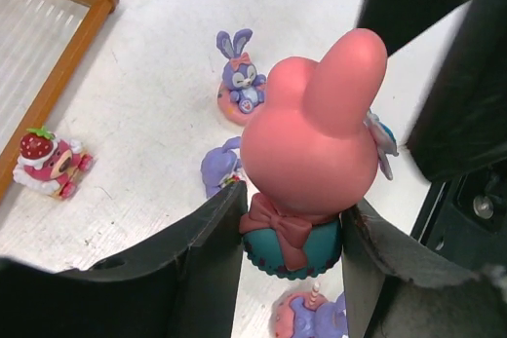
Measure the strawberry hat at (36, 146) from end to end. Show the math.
True size ≈ 3.0 cm
Edges: (25, 165), (47, 131)
Size in the image = √((47 − 25)² + (165 − 131)²) = 40 px
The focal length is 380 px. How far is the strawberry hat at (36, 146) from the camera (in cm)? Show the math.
Distance = focal length × true size ÷ size in the image = 380 × 3.0 ÷ 40 = 28.5 cm
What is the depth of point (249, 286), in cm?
36.2
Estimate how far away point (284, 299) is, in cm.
36.8
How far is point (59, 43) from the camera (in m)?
0.381
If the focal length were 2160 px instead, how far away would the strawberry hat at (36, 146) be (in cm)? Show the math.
Distance = focal length × true size ÷ size in the image = 2160 × 3.0 ÷ 40 = 162.0 cm
